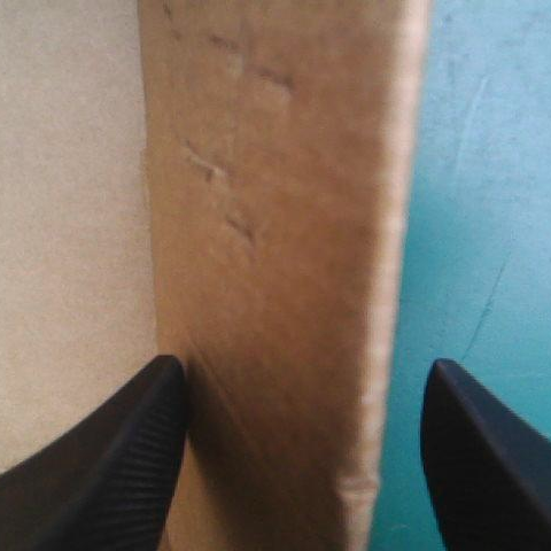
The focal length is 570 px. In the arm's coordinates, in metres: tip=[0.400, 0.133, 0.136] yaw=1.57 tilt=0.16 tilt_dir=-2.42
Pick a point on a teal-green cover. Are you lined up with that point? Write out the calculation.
Teal-green cover: at (535, 280)
Spot straight below the gripper: (318, 316)
Gap right in the picture ≈ 0.061 m
Gap up in the picture ≈ 0.014 m
Picture right, in the arm's axes = (cos(yaw), sin(yaw)) = (cos(1.57), sin(1.57)) = (0.001, 1.000)
Picture up, in the arm's axes = (-sin(yaw), cos(yaw)) = (-1.000, 0.001)
Move = gap right × picture right + gap up × picture up = 0.061 × (0.001, 1.000) + 0.014 × (-1.000, 0.001) = (-0.014, 0.061) m
New position = tip + move = (0.400, 0.133) + (-0.014, 0.061) = (0.386, 0.194) m
Length of the move = √((-0.014)² + 0.061²) = 0.063 m
Lined up (within 0.02 m)? 0.063 ≥ 0.02, so no
